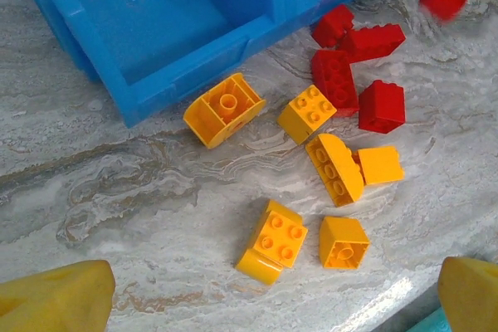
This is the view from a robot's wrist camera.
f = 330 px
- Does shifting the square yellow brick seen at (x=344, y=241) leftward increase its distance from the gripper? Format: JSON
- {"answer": false}
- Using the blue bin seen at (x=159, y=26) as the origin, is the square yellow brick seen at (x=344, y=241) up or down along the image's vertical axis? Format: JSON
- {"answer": "down"}
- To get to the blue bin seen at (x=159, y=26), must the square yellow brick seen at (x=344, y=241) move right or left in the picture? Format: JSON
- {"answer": "left"}
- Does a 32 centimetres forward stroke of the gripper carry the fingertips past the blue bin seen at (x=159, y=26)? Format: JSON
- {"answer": true}
